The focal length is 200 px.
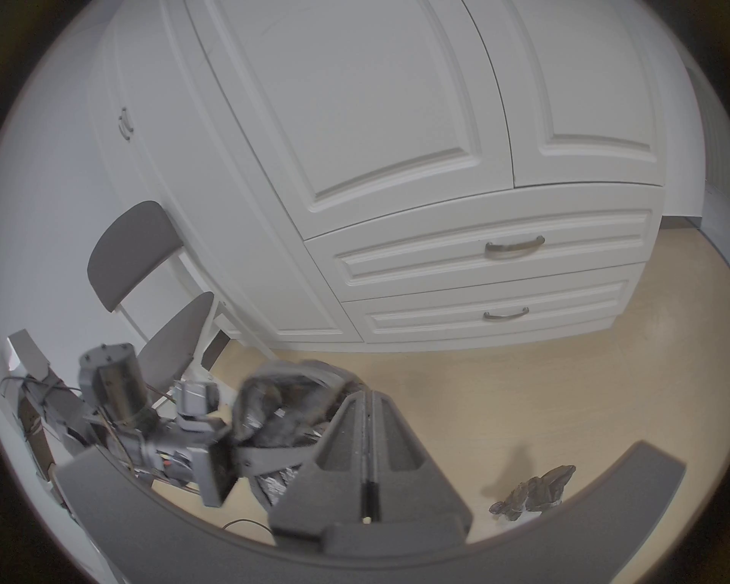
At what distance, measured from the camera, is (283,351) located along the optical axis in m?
0.822

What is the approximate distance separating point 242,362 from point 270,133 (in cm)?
99.7

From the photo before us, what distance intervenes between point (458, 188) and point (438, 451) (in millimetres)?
546

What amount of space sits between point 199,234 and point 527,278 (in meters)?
0.825

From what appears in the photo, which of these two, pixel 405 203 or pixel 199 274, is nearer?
pixel 405 203

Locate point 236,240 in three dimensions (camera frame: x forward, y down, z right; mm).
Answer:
(436, -130, -326)

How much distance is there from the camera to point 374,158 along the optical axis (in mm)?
261

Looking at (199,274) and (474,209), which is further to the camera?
(199,274)

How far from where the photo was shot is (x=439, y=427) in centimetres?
41.3

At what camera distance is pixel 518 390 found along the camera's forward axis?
390 millimetres

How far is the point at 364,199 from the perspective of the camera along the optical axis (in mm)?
308

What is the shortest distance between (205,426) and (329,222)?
1.130 feet

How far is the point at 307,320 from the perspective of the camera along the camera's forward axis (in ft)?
1.961

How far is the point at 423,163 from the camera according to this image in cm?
25.0

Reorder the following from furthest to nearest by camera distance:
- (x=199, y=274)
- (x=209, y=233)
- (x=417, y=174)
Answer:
(x=199, y=274) → (x=209, y=233) → (x=417, y=174)

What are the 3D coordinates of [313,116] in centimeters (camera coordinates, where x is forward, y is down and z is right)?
(22.9, -26.3, -7.7)

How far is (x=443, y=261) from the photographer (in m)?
0.352

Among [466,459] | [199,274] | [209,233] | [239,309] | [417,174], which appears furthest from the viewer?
[239,309]

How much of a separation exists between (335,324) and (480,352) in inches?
17.22

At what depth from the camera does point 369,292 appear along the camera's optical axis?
45.2cm

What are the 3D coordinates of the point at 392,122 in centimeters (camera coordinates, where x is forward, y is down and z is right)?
(22.0, -23.6, 3.9)

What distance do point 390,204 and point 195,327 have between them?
0.452 metres

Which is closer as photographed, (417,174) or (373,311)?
(417,174)
